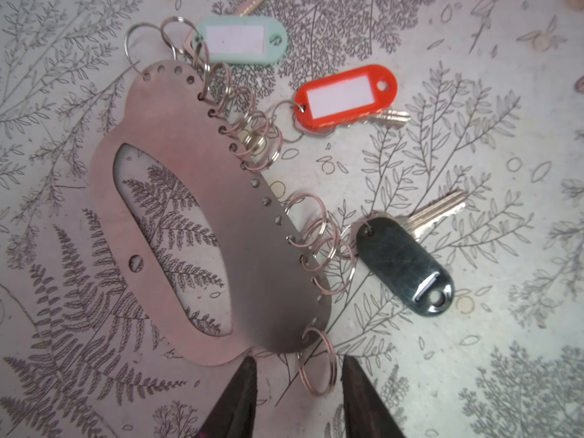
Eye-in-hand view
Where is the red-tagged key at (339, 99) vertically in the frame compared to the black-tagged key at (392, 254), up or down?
Up.
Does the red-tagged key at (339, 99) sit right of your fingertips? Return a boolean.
True
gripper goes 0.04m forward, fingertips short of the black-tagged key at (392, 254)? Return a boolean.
False
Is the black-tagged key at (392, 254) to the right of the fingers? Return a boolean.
True
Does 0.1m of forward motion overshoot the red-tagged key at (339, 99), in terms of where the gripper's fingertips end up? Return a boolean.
True
